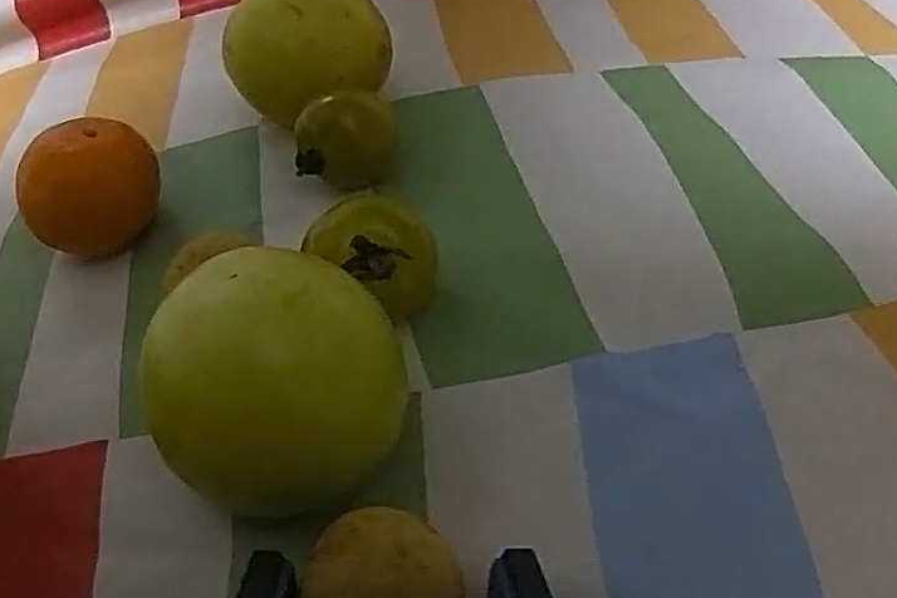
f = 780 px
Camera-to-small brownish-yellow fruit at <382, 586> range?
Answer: Around 11.3 cm.
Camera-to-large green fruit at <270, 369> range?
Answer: Around 12.4 cm.
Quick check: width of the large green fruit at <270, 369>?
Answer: Just about 4.7 cm.
